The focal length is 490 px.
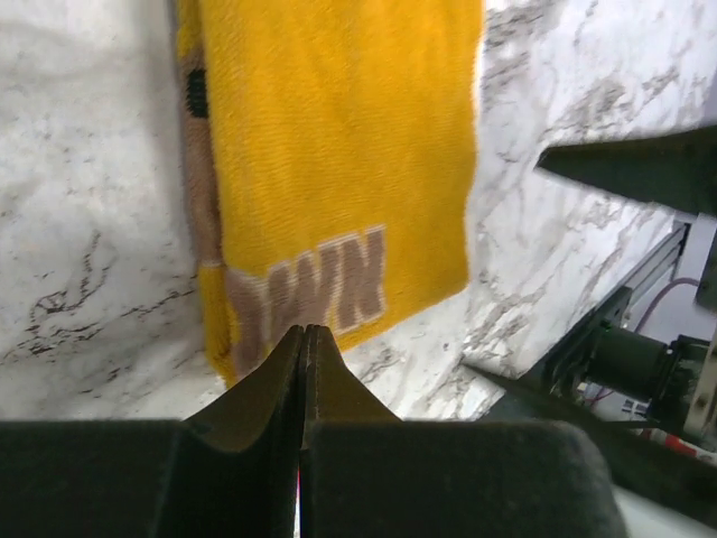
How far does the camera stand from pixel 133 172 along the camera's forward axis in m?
0.125

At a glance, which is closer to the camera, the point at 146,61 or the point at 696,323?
the point at 146,61

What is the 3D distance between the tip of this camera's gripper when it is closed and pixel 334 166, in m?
0.055

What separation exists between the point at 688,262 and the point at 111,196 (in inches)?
31.19

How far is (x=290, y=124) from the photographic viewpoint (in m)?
0.139

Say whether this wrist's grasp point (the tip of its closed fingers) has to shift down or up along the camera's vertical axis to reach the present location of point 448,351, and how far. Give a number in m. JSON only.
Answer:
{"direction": "down", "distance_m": 0.029}

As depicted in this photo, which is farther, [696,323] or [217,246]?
[696,323]

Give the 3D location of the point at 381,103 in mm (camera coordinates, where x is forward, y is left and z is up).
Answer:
(168, -8, 57)

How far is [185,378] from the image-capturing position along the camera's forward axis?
157 millimetres

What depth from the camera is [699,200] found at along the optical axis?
0.196m

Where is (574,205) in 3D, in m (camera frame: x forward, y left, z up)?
(0.373, -0.160, 0.047)

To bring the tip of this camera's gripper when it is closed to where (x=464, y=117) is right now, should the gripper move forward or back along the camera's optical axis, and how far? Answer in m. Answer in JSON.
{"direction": "forward", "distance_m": 0.057}

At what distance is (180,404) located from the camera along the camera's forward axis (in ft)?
0.521

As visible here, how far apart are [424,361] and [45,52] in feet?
0.733

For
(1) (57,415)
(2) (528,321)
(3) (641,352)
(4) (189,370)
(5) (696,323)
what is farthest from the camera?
(5) (696,323)

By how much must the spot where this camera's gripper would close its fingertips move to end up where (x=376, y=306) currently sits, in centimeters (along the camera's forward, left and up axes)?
(5.0, -2.4, 0.5)

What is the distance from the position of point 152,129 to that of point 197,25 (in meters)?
0.029

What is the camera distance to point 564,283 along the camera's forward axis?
0.409 meters

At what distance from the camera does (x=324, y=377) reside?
0.100 m

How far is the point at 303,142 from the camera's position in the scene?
14.4 cm

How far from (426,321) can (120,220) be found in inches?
6.80

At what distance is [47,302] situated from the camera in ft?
0.388

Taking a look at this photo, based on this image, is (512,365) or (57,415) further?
(512,365)

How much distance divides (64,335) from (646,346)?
49.3 centimetres

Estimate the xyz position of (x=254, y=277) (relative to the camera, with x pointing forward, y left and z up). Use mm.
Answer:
(140, 30, -2)

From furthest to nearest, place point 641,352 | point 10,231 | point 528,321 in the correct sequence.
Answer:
point 641,352 > point 528,321 > point 10,231

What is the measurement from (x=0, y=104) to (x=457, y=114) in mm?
158
